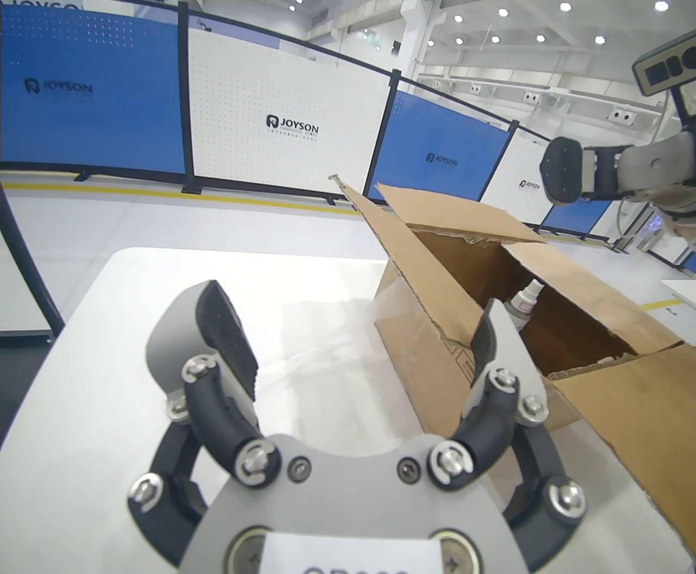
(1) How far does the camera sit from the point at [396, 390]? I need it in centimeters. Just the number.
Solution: 32.8
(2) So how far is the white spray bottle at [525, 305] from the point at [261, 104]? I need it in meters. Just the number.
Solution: 2.211
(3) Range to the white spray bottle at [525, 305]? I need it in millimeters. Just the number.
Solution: 346
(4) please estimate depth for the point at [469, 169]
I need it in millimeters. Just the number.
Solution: 2791
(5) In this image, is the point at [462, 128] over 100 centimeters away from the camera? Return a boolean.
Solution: True
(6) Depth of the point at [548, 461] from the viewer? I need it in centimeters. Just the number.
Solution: 6.9
